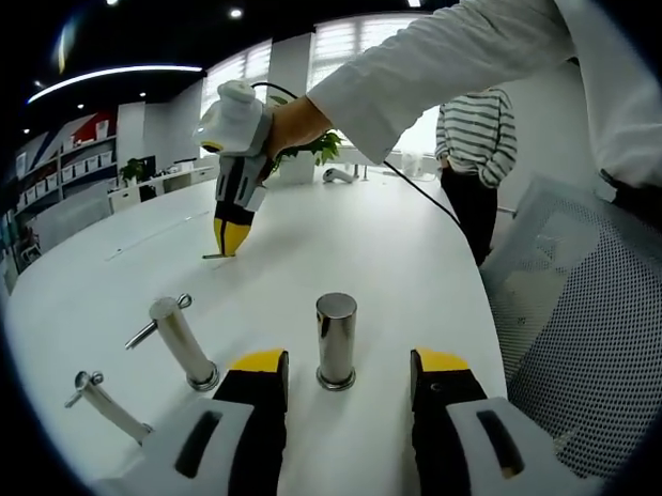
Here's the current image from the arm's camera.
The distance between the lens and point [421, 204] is 58.6 cm.
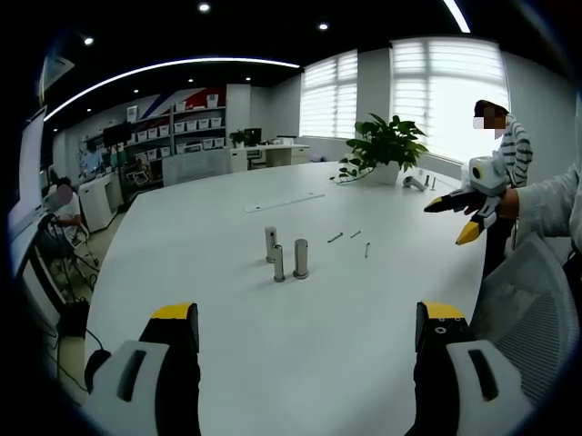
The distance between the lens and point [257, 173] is 104.6 cm.
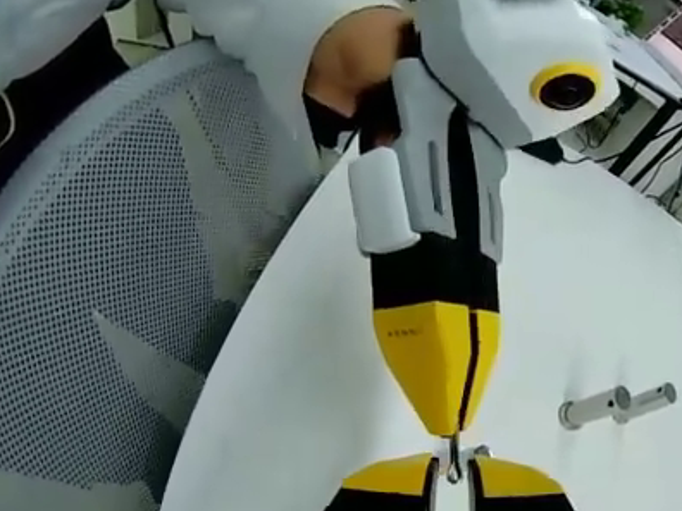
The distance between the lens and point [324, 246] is 30.2 cm.
